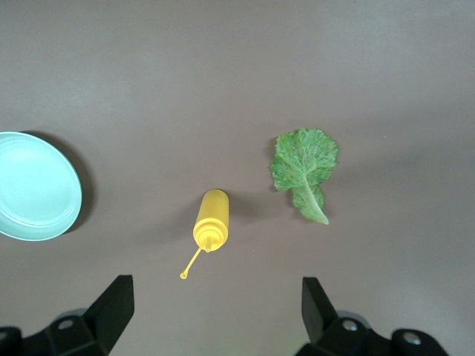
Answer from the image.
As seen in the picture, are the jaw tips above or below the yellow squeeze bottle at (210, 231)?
below
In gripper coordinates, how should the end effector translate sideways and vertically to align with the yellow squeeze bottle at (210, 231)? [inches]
1.0 in to the left / 1.4 in down
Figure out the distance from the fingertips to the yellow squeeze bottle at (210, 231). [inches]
8.6 in
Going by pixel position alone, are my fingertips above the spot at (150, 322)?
yes
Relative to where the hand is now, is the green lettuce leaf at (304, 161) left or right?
right
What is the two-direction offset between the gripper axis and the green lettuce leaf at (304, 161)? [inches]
4.9 in to the right / 2.1 in up
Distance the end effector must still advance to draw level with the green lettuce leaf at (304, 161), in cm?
32.7 cm
